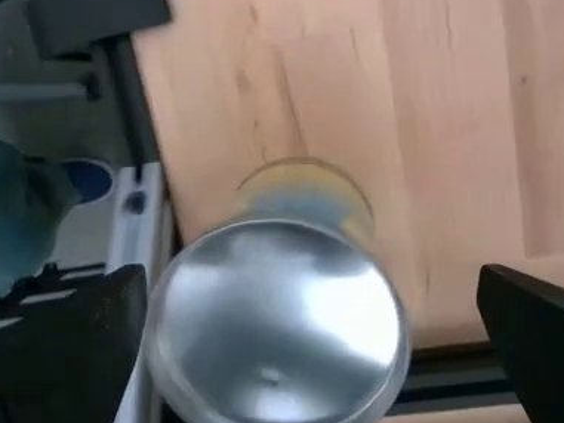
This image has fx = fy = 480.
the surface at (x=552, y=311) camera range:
8.5 centimetres
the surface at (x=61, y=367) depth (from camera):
7.3 centimetres
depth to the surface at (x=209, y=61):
20.2 centimetres
